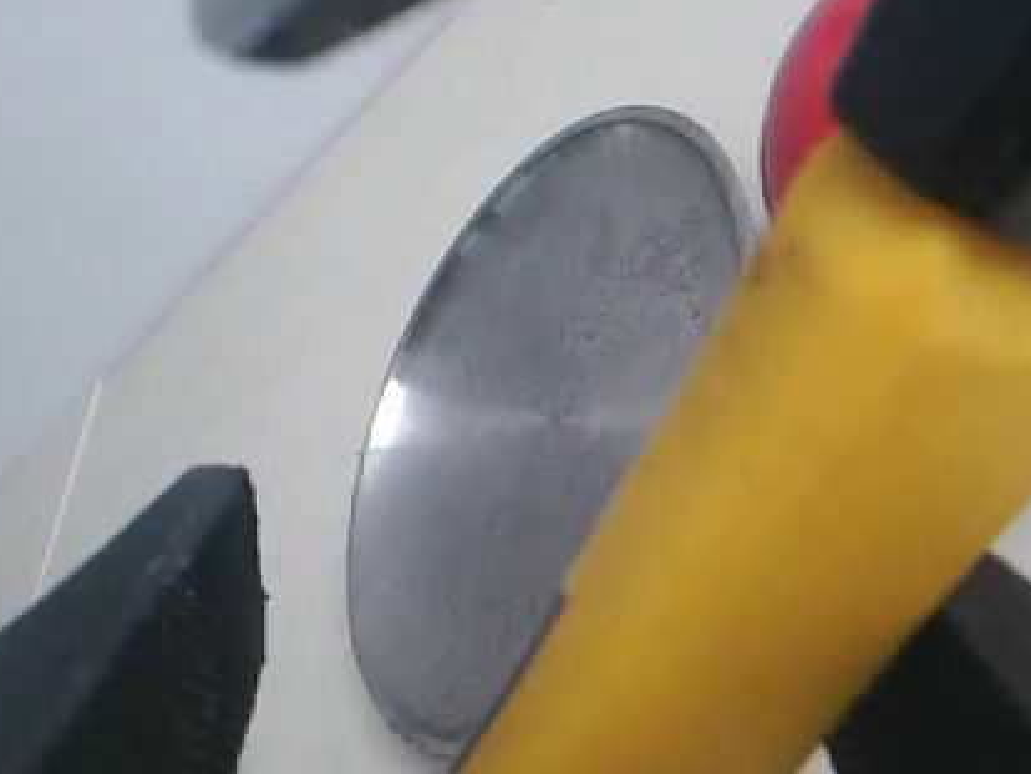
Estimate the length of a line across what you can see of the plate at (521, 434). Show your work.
Physical size ~ 20.0 cm
Opposite edges: (364, 677), (673, 114)
Size in pixels = sqrt((673 - 364)**2 + (677 - 114)**2) = 642 px
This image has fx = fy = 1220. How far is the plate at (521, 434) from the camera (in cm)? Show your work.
Distance = focal length * physical size / size in pixels = 1220 * 20.0 / 642 = 38.0 cm
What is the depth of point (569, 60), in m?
0.481
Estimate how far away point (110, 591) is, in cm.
9.0
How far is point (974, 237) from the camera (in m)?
0.073
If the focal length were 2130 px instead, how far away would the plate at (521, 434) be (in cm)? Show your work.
Distance = focal length * physical size / size in pixels = 2130 * 20.0 / 642 = 66.4 cm
